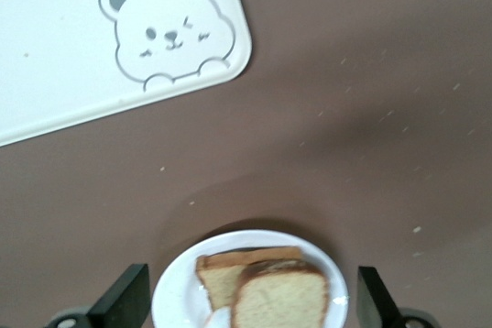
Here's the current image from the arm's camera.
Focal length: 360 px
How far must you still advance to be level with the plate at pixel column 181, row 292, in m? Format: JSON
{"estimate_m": 0.228}
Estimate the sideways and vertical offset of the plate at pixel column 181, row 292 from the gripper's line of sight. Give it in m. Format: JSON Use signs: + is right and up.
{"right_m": -0.100, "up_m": -0.136}
